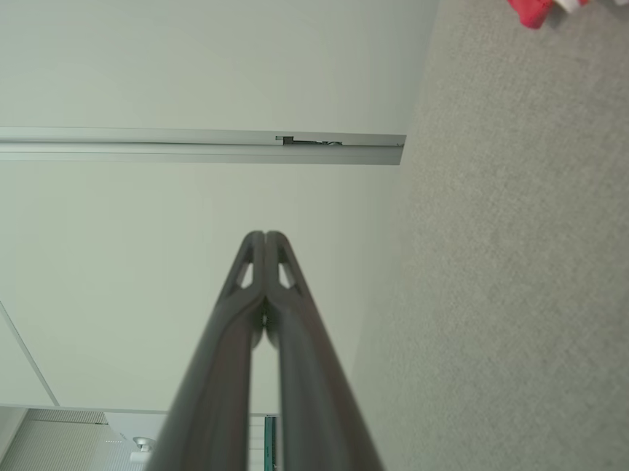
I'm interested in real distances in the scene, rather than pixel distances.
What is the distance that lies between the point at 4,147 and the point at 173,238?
0.393 meters

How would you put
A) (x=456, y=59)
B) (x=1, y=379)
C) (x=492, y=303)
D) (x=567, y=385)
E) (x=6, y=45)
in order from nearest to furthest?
1. (x=567, y=385)
2. (x=492, y=303)
3. (x=456, y=59)
4. (x=6, y=45)
5. (x=1, y=379)

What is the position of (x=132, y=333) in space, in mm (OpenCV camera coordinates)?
(-538, 293, 1012)

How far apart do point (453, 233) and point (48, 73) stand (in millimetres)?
711

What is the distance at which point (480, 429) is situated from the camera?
24.6 centimetres

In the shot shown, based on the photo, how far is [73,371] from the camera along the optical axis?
109.6 centimetres

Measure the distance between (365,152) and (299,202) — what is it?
175 mm

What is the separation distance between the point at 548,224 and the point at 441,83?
17.9cm

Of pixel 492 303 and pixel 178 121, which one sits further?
pixel 178 121

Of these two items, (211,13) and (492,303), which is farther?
(211,13)

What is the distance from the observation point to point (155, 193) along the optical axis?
0.749 meters

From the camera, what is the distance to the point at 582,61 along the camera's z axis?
17.0 centimetres

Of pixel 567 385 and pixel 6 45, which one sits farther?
pixel 6 45

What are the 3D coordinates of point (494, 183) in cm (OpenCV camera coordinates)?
(11.0, -3.2, 23.4)

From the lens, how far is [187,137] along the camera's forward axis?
2.240ft

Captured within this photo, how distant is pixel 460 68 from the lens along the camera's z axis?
11.10 inches

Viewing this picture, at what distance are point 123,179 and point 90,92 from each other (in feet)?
0.605

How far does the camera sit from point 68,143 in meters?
0.661

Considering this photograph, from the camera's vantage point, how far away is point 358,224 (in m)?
0.853

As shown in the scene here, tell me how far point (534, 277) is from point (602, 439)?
75mm

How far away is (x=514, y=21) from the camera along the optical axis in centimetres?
21.7

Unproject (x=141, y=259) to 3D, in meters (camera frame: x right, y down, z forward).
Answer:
(-0.428, 0.060, 0.849)

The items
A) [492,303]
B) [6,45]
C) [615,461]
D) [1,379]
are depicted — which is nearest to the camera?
[615,461]
